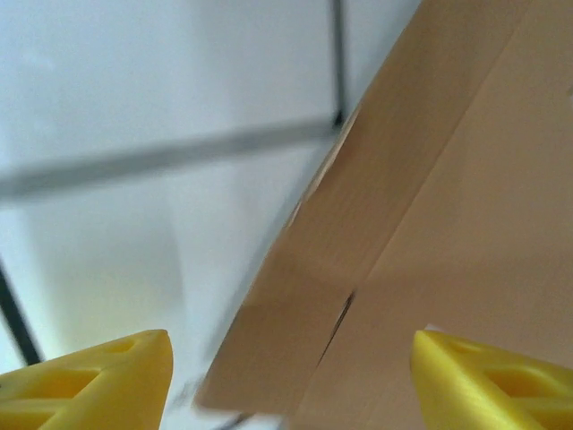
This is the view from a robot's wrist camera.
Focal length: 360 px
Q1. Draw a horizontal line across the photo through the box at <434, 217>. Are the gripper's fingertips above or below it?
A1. below

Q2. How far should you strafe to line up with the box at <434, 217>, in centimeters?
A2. right 6.2

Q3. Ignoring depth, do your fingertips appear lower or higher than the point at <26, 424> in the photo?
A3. higher

